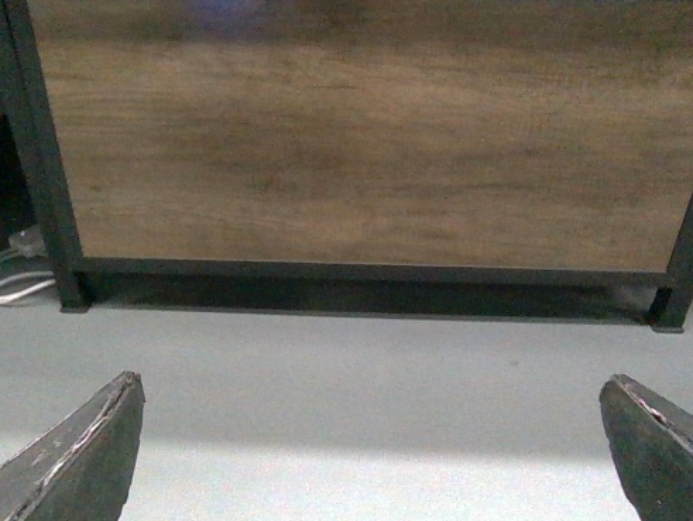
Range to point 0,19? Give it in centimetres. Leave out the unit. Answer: 73.7
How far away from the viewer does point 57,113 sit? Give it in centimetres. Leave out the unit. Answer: 80.2
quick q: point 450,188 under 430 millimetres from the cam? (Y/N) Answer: N
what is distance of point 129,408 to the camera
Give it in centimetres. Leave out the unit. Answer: 9.2
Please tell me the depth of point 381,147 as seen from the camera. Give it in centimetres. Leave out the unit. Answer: 81.8
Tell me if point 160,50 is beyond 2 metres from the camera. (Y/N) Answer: N
